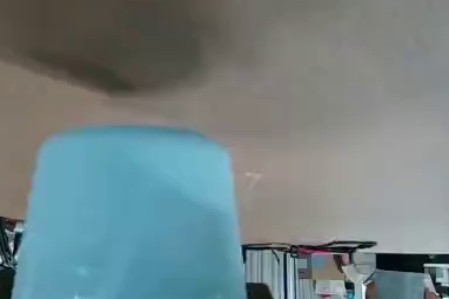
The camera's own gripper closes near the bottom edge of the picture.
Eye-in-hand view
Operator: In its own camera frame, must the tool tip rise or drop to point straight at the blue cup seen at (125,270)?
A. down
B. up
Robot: B
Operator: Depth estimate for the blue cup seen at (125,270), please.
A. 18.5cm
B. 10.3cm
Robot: B
